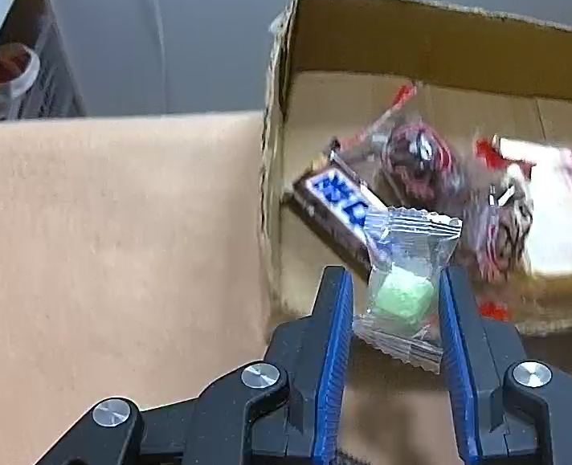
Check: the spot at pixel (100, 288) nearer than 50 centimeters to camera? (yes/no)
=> Yes
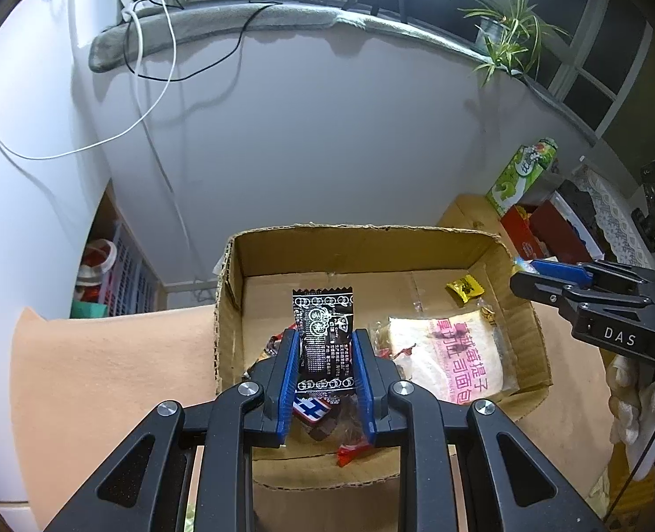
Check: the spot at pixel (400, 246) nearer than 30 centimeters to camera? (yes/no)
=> Yes
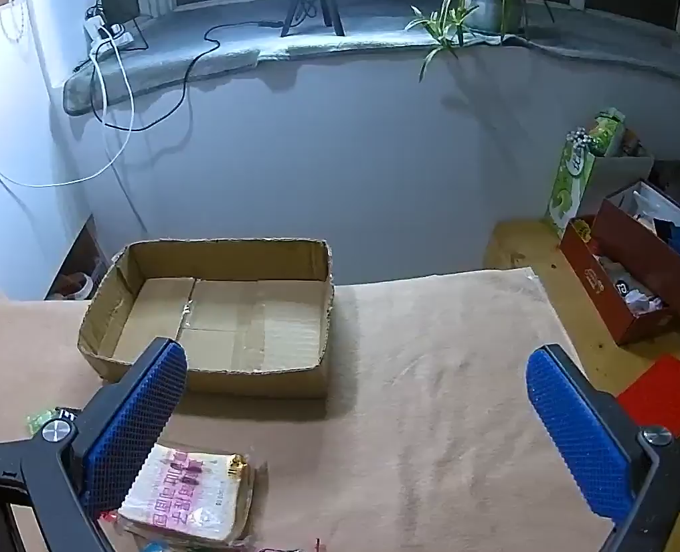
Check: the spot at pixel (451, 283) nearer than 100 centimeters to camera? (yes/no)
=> Yes
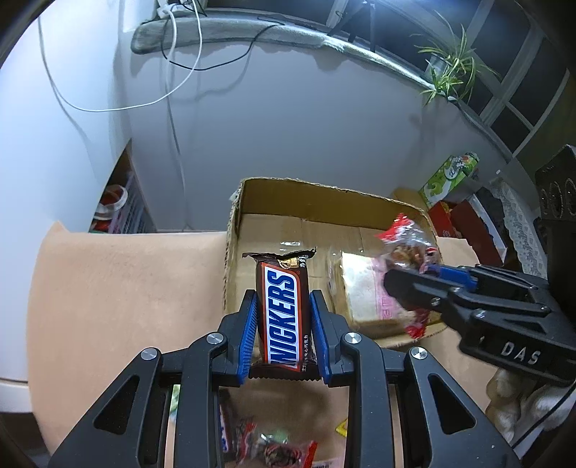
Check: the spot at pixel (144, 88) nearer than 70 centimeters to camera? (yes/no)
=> Yes
